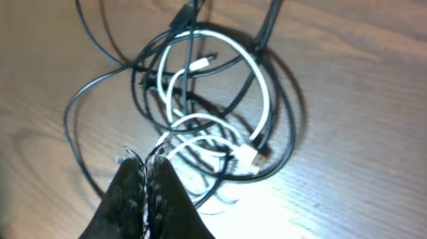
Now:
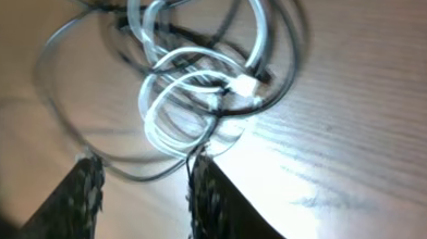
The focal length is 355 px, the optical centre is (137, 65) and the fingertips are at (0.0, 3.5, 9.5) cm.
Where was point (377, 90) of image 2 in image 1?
[360, 178]
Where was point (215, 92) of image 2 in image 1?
[221, 157]
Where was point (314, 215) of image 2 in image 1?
out of view
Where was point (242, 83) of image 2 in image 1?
[245, 152]
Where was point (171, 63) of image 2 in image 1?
[186, 125]
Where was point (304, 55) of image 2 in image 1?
[300, 137]
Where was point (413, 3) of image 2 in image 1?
[393, 109]
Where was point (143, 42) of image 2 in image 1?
[166, 103]
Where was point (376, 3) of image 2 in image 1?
[363, 103]
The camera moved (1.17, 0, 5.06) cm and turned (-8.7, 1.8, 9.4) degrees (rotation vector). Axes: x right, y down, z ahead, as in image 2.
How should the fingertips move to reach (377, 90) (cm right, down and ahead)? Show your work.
Match in image 1: (360, 178)
Lens distortion: small
Corrected for the turn = (360, 178) rotated by (8.7, -1.8, -9.4) degrees = (349, 85)
Shift in x = 349 − 377 = -28 px
Pixels from centre = 349 − 137 = 212 px
Depth = (focal length × move right − pixels from centre × move ahead) / shift = (355 × 1.17 − 212 × 5.06) / (-28) = (415.35 − 1072.72) / (-28) = -657.37 / (-28) = 23.5 cm
Right of the camera ≈ 16.1 cm
Down from the camera ≈ 1.7 cm
From the fingertips = (right, down, depth) − fingertips = (16.1, 1.7, 23.5) − (0.0, 3.5, 9.5) = (16.1, -1.8, 14.0) cm
Between the fingers? no
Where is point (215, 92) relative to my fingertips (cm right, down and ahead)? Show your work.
Match in image 1: (221, 157)
Lens distortion: small
Corrected for the turn = (221, 157) rotated by (8.7, -1.8, -9.4) degrees = (217, 88)
Shift in y = 88 − 92 = -4 px, too small to triangulate
Estimated depth ≈ 29.6 cm
Right of the camera = (x − centre x) × depth / focal length = (215 − 137) × 29.6 / 355 = 6.5 cm
Down from the camera = (y − centre y) × depth / focal length = (92 − 65) × 29.6 / 355 = 2.3 cm
From the fingertips = (right, down, depth) − fingertips = (6.5, 2.3, 29.6) − (0.0, 3.5, 9.5) = (6.5, -1.2, 20.1) cm
Between the fingers? no
